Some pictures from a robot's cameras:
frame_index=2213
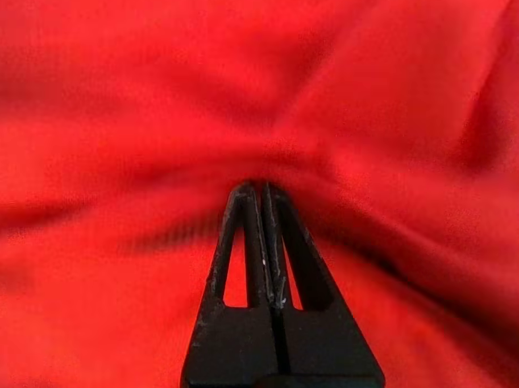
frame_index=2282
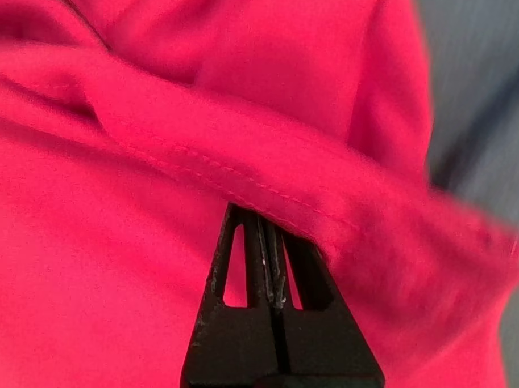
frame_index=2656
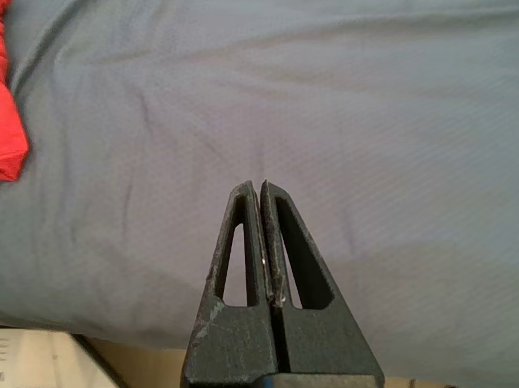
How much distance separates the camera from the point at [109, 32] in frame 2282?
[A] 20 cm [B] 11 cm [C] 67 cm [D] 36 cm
[B]
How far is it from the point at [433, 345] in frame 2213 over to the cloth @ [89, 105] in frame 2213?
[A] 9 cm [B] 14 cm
[B]
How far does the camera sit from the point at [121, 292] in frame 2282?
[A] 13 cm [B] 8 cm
[A]
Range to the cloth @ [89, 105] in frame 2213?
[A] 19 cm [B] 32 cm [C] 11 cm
[C]
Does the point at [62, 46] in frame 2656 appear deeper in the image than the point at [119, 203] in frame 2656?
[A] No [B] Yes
[B]
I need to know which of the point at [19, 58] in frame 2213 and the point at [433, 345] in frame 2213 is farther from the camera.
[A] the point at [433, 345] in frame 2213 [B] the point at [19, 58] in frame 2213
[A]
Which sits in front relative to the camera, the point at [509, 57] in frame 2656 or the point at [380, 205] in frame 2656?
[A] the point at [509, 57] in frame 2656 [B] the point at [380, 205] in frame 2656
[B]
